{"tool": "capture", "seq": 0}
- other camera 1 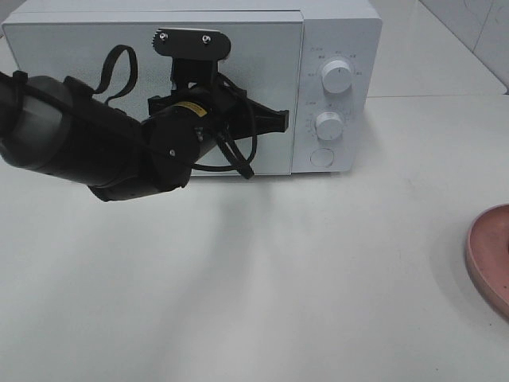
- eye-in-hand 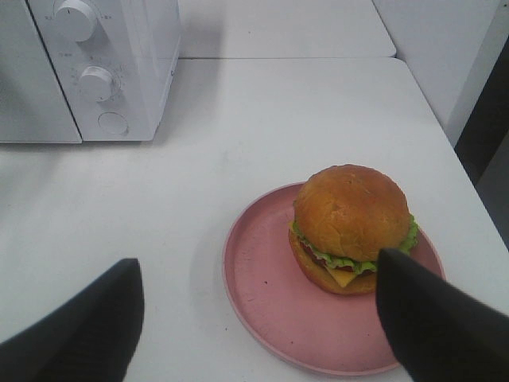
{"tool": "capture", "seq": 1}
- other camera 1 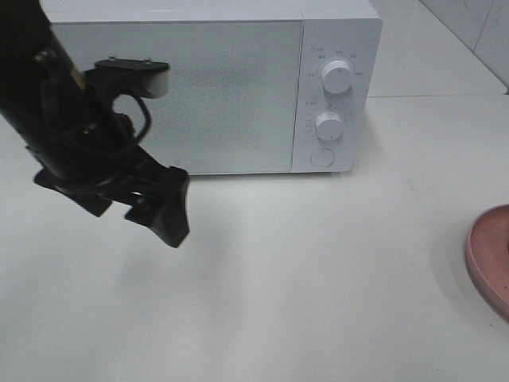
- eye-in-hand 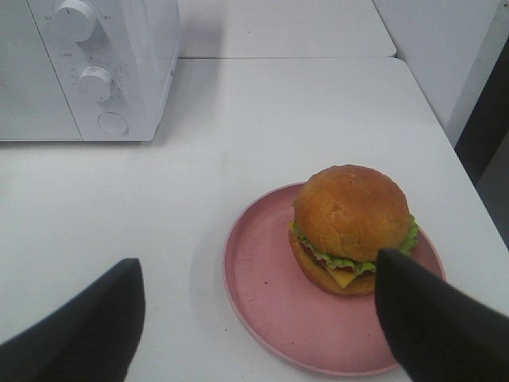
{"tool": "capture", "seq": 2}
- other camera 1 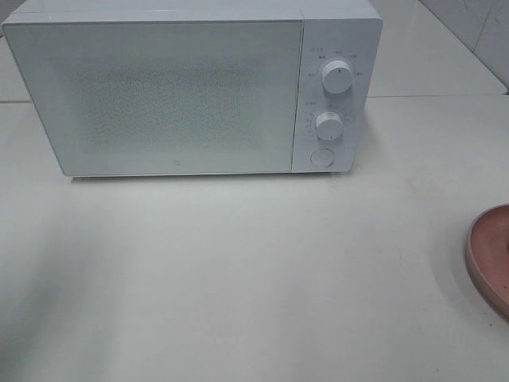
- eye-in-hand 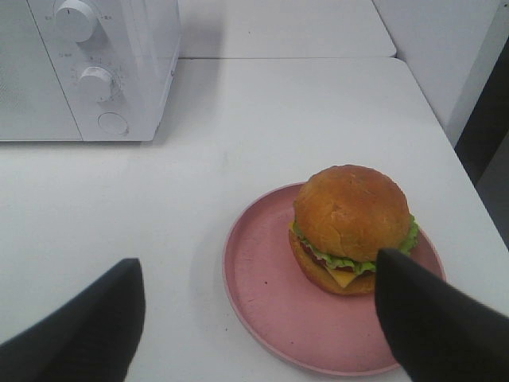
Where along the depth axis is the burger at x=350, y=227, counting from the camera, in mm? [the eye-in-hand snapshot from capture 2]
333 mm.
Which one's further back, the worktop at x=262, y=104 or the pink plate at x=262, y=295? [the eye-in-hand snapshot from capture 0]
The worktop.
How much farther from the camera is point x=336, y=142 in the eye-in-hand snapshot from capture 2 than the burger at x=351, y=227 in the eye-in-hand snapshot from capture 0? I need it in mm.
212 mm.
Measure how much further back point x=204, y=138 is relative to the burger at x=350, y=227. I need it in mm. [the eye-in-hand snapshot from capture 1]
215 mm.
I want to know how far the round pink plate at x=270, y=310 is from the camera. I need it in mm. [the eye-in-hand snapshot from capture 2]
372 mm.
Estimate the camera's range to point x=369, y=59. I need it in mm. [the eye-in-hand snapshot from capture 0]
698 mm.
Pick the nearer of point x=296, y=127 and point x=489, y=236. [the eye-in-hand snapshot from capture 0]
Point x=489, y=236.
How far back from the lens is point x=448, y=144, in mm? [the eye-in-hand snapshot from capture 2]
544 mm.
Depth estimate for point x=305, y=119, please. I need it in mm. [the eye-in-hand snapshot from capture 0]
579 mm.
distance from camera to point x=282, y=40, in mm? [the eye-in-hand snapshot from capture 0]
737 mm.
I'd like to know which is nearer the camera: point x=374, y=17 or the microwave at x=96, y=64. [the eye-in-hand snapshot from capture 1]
The microwave at x=96, y=64.
